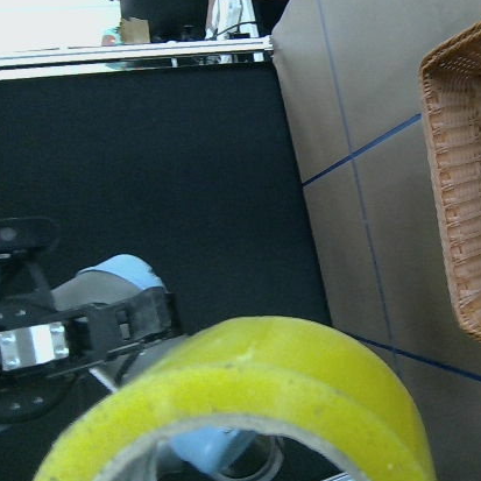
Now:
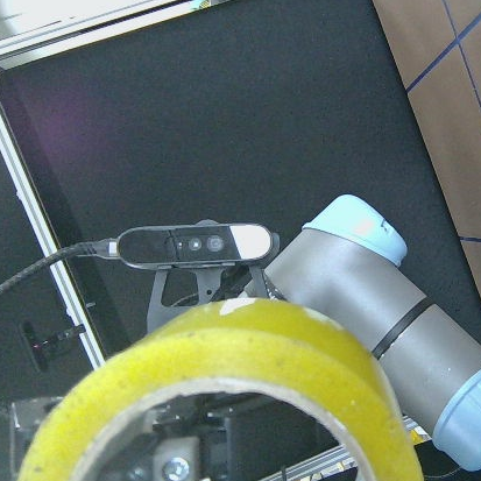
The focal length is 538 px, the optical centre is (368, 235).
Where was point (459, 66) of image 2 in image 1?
[350, 179]
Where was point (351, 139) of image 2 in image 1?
[243, 220]
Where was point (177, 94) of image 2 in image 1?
[71, 149]
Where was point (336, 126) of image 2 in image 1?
[230, 205]
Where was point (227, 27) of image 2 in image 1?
[137, 94]
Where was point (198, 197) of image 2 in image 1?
[72, 254]
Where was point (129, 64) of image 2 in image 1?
[25, 110]
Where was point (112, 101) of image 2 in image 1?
out of view
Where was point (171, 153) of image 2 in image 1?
[52, 205]
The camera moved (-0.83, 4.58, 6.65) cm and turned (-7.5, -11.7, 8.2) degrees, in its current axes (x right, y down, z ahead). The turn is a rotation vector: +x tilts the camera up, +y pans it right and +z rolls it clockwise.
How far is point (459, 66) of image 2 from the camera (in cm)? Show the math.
Same point in image 1: (350, 179)
Lens distortion: small
Corrected for the turn = (350, 179) rotated by (7.5, 11.7, -8.2) degrees = (448, 100)
Parallax in y = 100 - 66 = 34 px
Pixels from centre = 100 - 235 = -135 px
Depth = (focal length * move down - pixels from centre * move ahead) / parallax = (538 * 4.58 - (-135) * 6.65) / 34 = (2464.04 - (-897.75)) / 34 = 3361.79 / 34 = 98.9 cm
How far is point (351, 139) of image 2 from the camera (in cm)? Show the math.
Same point in image 1: (243, 220)
Lens distortion: small
Corrected for the turn = (243, 220) rotated by (7.5, 11.7, -8.2) degrees = (348, 160)
Parallax in y = 160 - 139 = 21 px
Pixels from centre = 160 - 235 = -75 px
Depth = (focal length * move down - pixels from centre * move ahead) / parallax = (538 * 4.58 - (-75) * 6.65) / 21 = (2464.04 - (-498.75)) / 21 = 2962.79 / 21 = 141.1 cm
